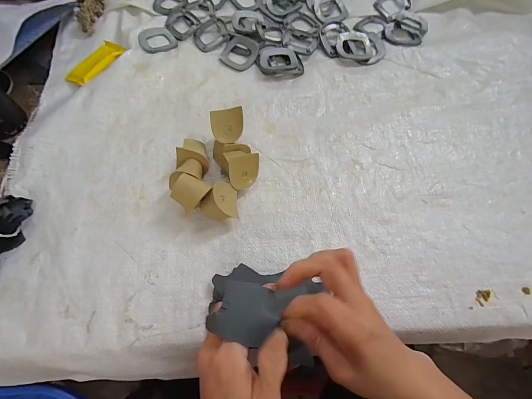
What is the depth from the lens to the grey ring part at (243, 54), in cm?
48.2
